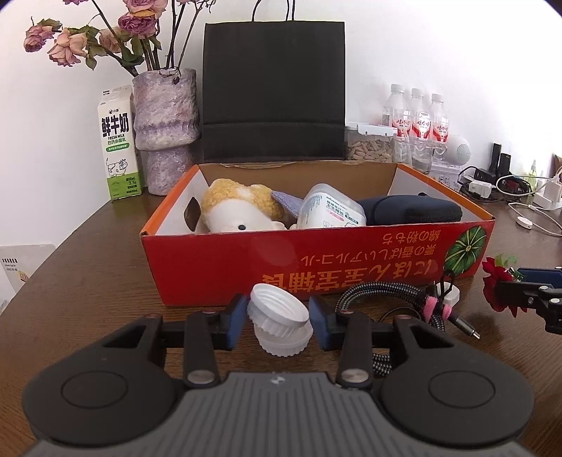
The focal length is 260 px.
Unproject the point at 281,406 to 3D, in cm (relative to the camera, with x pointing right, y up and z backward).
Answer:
(0.1, -3.7, -4.9)

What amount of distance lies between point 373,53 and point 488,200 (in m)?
0.433

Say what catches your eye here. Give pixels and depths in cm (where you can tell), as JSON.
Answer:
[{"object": "vase", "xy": [164, 126], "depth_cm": 39.9}, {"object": "plush toy", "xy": [238, 211], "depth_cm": 25.1}, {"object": "white tub", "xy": [330, 211], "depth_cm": 22.5}, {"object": "black paper bag", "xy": [273, 91], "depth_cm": 40.6}, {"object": "braided cable", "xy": [382, 291]}, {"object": "red cardboard box", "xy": [246, 267], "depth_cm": 19.0}]

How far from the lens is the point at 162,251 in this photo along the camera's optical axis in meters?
0.176

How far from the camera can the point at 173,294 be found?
0.651 feet

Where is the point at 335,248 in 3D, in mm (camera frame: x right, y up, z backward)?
(42, -9, -189)

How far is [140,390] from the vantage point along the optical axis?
0.159ft

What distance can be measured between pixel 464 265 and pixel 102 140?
614 mm

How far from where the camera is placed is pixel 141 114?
1.267 feet

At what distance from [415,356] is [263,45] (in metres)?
0.481

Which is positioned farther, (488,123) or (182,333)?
(488,123)

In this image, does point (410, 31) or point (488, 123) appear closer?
point (410, 31)

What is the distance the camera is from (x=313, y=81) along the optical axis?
39.6 centimetres

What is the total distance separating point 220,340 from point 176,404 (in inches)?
1.93

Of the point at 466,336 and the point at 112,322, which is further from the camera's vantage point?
the point at 112,322

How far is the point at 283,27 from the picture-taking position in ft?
1.161

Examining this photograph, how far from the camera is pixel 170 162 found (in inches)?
17.52

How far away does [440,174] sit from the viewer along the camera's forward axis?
0.469 metres
